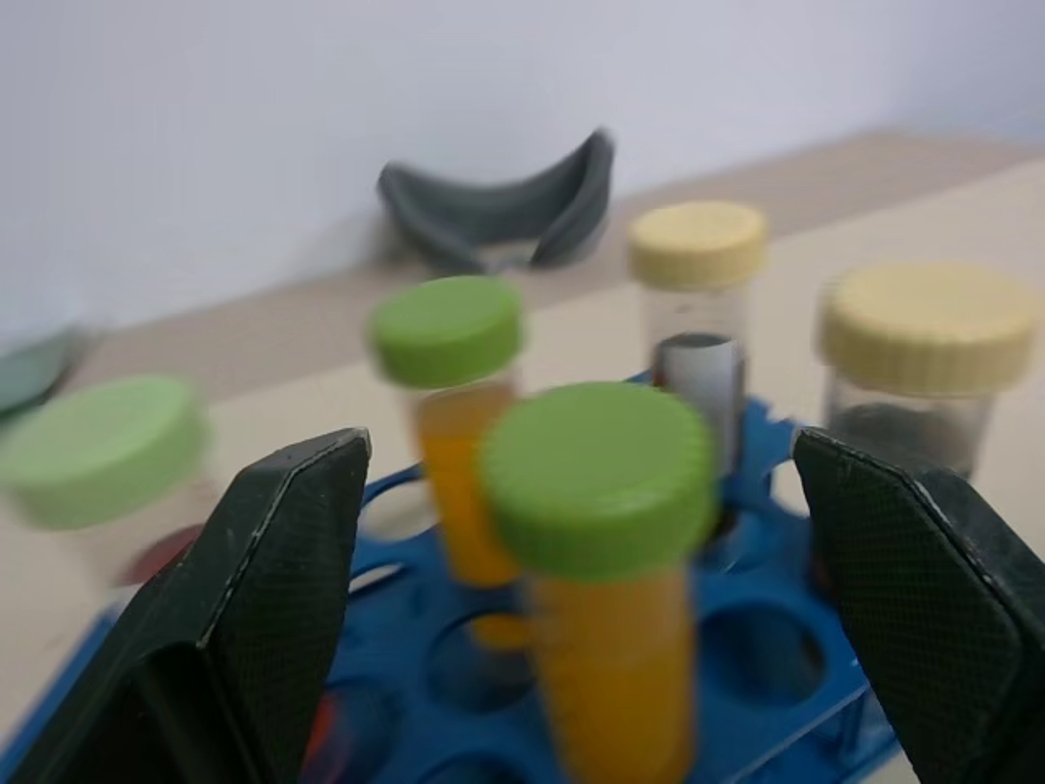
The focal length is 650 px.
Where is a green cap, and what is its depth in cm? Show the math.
Position in the image: (596, 472)
Edge pixels: (488, 496), (714, 464)
Size in pixels = √((714 - 488)² + (496 - 464)²) = 228 px
Actual size ≈ 3.3 cm
Distance = focal length · actual size / size in pixels = 650 · 3.3 / 228 = 9.4 cm
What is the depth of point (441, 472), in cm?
16.7
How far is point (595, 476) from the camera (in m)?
0.089
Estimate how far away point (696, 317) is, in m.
0.170
